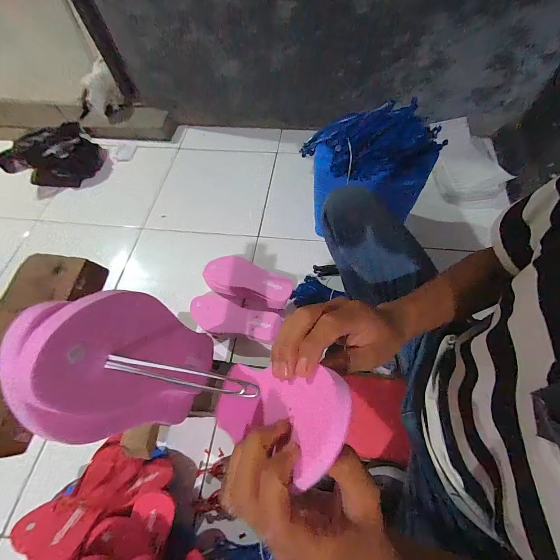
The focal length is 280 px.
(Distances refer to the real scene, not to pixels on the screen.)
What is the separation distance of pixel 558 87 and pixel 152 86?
121.8 cm

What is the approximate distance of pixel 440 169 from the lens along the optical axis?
0.868 metres

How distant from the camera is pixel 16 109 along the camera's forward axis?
1.346 metres

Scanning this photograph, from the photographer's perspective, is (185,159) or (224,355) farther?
(185,159)

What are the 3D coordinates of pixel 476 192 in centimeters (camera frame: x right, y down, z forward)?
(61.1, -27.0, 83.3)

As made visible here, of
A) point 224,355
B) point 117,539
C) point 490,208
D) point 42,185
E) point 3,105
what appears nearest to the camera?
point 117,539

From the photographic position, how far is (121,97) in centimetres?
110.2

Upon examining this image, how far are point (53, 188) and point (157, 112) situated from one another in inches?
18.32

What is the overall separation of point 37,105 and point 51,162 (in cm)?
62.1

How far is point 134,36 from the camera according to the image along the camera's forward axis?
2.850 ft

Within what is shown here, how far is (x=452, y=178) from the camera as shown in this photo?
86.0cm

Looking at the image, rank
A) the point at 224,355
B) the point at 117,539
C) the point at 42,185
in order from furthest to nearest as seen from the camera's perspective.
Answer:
1. the point at 42,185
2. the point at 224,355
3. the point at 117,539

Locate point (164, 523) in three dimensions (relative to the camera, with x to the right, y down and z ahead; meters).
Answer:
(-0.208, 0.442, 0.525)

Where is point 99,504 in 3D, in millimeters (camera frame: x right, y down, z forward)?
(-314, 395, 515)

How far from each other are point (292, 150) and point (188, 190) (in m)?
0.434

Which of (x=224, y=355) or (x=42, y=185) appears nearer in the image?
(x=224, y=355)

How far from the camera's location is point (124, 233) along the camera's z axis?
980mm

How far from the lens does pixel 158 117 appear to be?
3.561 ft

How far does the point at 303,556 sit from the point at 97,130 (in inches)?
55.59

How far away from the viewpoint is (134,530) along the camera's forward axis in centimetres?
50.7

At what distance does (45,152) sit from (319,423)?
128.6cm

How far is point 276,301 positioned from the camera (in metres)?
0.729

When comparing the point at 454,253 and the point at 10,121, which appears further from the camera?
the point at 10,121
